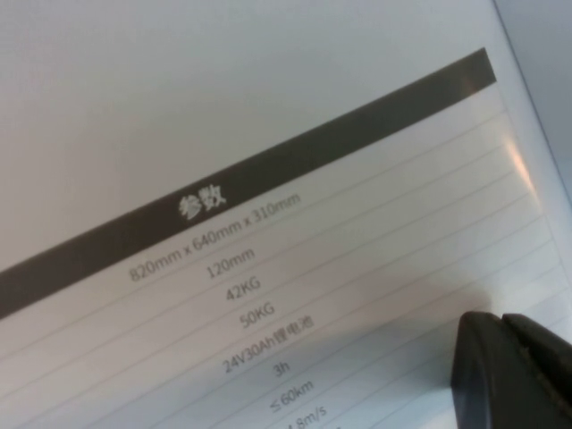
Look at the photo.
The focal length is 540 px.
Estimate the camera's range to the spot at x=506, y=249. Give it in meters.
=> 0.147 m
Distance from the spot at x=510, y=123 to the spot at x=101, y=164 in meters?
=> 0.106 m
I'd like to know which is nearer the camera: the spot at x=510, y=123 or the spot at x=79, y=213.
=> the spot at x=79, y=213
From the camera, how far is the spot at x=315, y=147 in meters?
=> 0.134 m
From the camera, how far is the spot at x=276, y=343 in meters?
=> 0.132 m
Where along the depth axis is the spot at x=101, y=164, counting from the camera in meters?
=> 0.123 m
